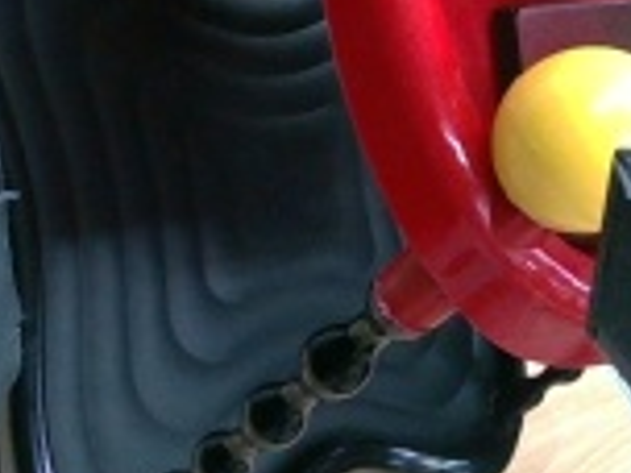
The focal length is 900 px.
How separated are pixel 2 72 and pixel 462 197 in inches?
8.19

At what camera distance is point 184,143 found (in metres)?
0.366

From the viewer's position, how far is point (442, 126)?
0.541 ft

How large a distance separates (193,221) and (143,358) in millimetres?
60

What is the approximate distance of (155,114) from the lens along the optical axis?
359 mm

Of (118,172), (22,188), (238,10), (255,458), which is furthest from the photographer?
(238,10)

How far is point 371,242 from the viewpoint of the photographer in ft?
1.413

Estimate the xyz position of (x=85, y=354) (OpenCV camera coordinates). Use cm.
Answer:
(-8.6, 4.4, 33.0)

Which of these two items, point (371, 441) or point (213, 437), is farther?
point (371, 441)

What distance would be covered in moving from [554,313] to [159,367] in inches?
8.20

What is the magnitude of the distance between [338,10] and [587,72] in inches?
1.82

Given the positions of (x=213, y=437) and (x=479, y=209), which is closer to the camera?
(x=479, y=209)

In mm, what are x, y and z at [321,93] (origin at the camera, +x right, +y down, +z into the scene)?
(2, -65, 410)

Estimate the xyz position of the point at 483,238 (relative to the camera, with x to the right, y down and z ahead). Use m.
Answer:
(0.030, 0.000, 0.167)

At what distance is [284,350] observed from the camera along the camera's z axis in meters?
0.397

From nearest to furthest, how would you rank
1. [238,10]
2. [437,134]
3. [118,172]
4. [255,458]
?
1. [437,134]
2. [255,458]
3. [118,172]
4. [238,10]

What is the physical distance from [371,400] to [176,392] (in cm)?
10.0

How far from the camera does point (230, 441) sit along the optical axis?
23.3 centimetres

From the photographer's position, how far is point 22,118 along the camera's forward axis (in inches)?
12.46

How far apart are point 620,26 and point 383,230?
26.6 centimetres

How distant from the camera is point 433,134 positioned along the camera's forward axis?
16.5cm

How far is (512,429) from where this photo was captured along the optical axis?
0.456 metres

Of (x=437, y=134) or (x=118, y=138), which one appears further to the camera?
(x=118, y=138)
